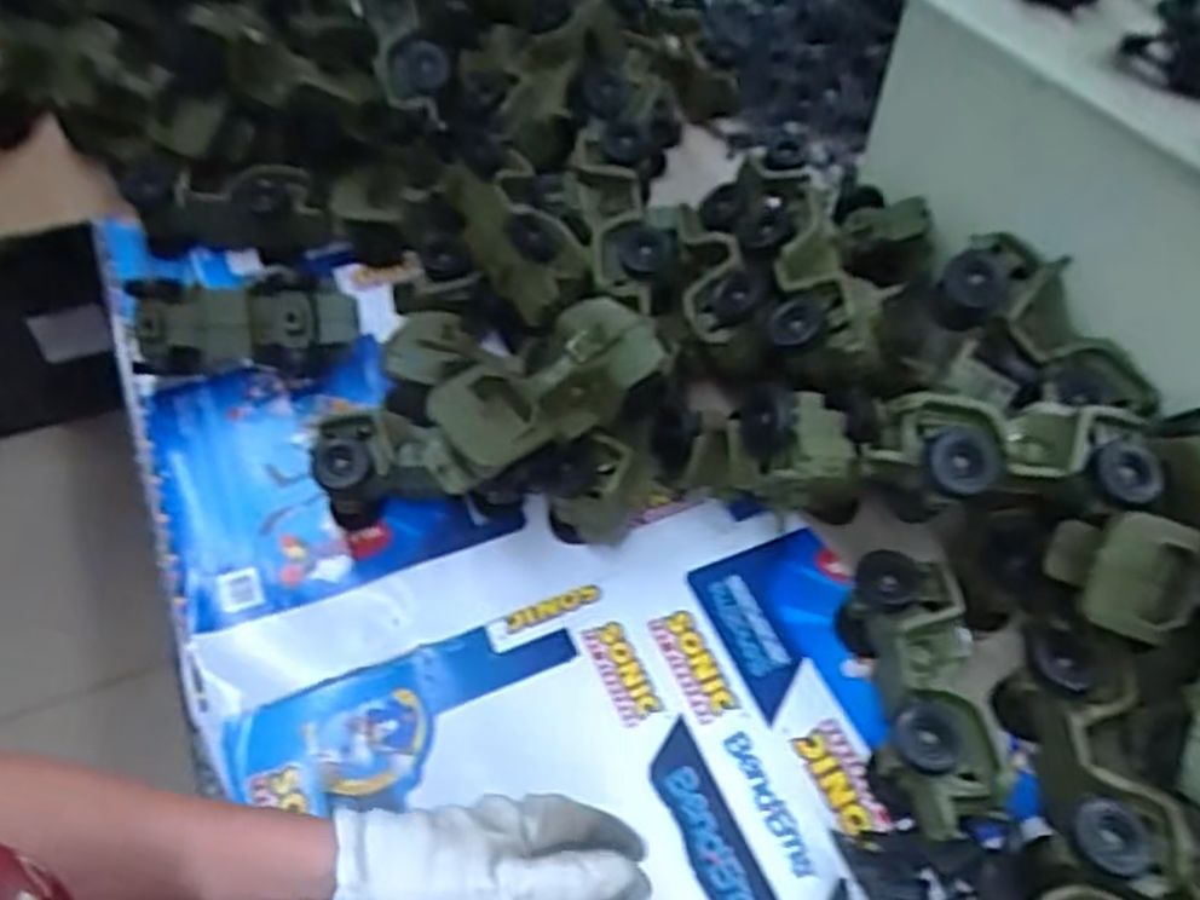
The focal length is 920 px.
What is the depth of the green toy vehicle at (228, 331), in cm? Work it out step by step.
Edges: (134, 335), (359, 321)
Physical span ~ 19.2 cm
Span in pixels = sqrt((359 - 134)**2 + (335 - 321)**2) = 225 px
Depth = focal length * physical span / span in pixels = 920 * 19.2 / 225 = 78.5 cm
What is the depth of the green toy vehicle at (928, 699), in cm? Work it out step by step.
Edges: (877, 551), (961, 838)
Physical span ~ 20.0 cm
Span in pixels = sqrt((961 - 877)**2 + (838 - 551)**2) = 299 px
Depth = focal length * physical span / span in pixels = 920 * 20.0 / 299 = 61.5 cm
